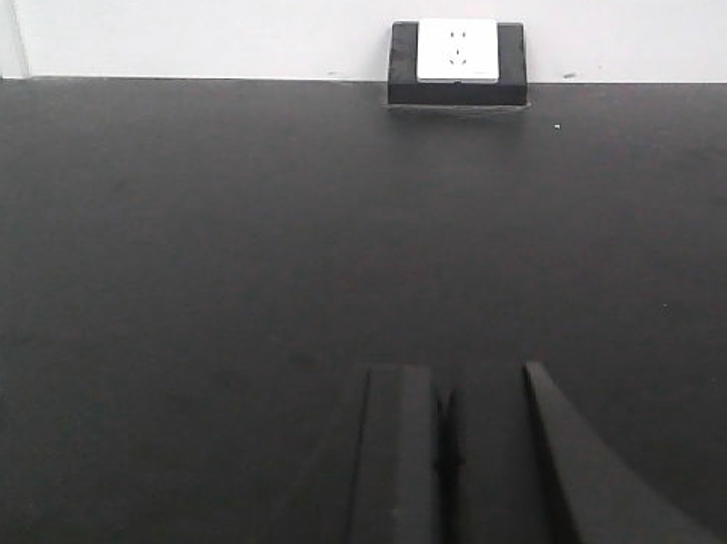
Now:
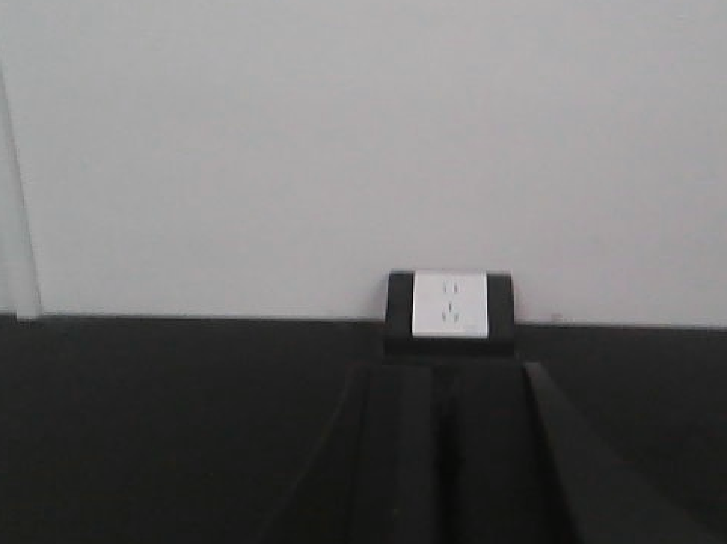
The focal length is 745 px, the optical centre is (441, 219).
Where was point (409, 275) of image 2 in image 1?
[413, 24]
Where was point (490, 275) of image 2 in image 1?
[501, 24]
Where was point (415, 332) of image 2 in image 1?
[420, 78]
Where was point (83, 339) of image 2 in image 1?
[73, 93]
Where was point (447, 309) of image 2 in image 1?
[454, 54]
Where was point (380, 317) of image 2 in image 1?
[384, 73]
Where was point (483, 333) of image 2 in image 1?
[493, 78]
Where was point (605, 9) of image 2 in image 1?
out of view
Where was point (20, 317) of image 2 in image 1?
[6, 78]
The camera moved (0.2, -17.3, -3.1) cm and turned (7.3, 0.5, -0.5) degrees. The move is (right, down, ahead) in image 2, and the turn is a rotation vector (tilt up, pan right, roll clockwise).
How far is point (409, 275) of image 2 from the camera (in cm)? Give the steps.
Match in image 1: (413, 24)
Lens distortion: small
With the camera's turn undone = (413, 24) rotated by (-7.3, -0.5, 0.5) degrees = (409, 122)
Parallax in y = 122 - 275 = -153 px
Pixels from centre = 122 - 219 = -97 px
Depth = (focal length * move down - pixels from centre * move ahead) / parallax = (745 * (-17.3) - (-97) * (-3.1)) / (-153) = (-12888.5 - 300.7) / (-153) = -13189.2 / (-153) = 86.2 cm
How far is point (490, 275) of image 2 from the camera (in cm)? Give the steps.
Match in image 1: (501, 24)
Lens distortion: small
With the camera's turn undone = (501, 24) rotated by (-7.3, -0.5, 0.5) degrees = (494, 123)
Parallax in y = 123 - 275 = -152 px
Pixels from centre = 123 - 219 = -96 px
Depth = (focal length * move down - pixels from centre * move ahead) / parallax = (745 * (-17.3) - (-96) * (-3.1)) / (-152) = (-12888.5 - 297.6) / (-152) = -13186.1 / (-152) = 86.8 cm
